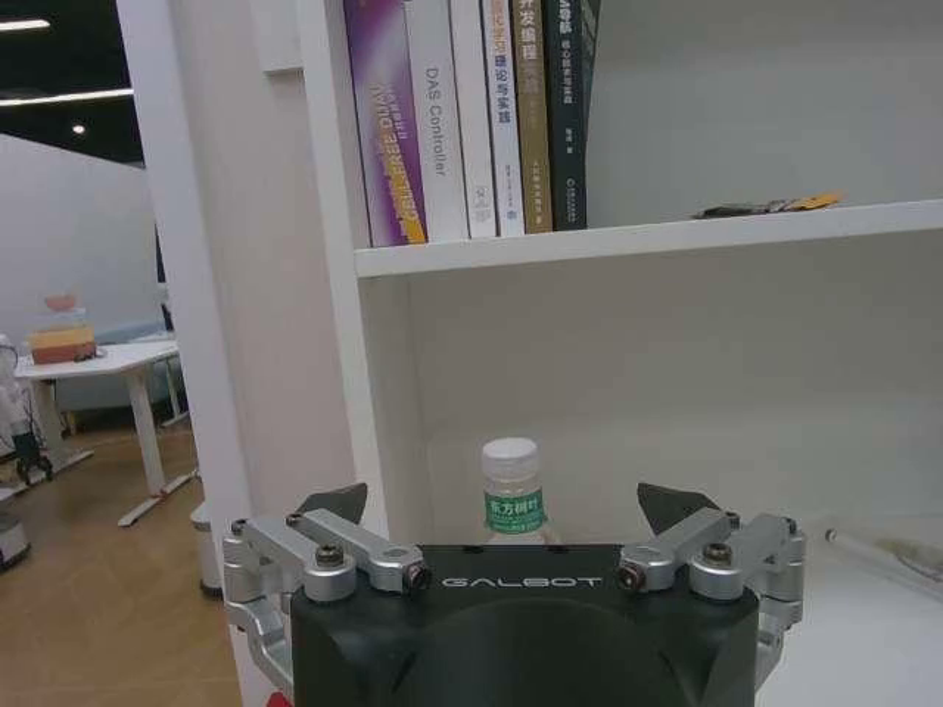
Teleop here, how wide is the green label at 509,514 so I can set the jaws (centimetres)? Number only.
2.6
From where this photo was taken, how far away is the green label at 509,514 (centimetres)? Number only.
39.6
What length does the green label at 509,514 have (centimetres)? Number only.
4.0
